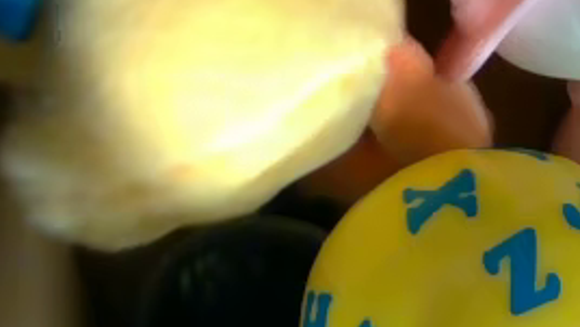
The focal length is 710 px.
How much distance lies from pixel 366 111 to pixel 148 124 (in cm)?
3.8

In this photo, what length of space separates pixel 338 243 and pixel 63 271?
0.232 feet

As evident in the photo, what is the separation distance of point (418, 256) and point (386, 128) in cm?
3.3

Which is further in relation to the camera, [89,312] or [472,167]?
[89,312]

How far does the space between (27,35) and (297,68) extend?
4.2cm

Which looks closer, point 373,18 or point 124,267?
point 373,18

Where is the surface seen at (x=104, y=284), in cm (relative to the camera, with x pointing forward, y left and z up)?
(17.6, 4.2, -2.9)

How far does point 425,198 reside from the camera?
0.372 feet

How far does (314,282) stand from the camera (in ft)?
0.41

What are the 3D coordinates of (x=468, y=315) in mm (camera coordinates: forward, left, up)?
(102, -27, -23)

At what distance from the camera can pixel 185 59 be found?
111 millimetres

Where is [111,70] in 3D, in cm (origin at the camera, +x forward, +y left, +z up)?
(11.3, 2.6, 1.4)

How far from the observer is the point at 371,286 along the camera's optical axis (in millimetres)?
112

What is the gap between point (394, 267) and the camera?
0.361 feet

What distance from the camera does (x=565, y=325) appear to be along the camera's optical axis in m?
0.10

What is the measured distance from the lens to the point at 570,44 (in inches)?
4.75

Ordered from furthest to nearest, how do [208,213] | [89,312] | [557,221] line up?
[89,312] → [208,213] → [557,221]

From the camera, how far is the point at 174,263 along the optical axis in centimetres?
15.5

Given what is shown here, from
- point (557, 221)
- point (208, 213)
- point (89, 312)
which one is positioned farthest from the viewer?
point (89, 312)

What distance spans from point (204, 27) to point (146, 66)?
1.1 cm

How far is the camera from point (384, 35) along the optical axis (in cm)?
12.1

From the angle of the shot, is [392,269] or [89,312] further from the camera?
[89,312]
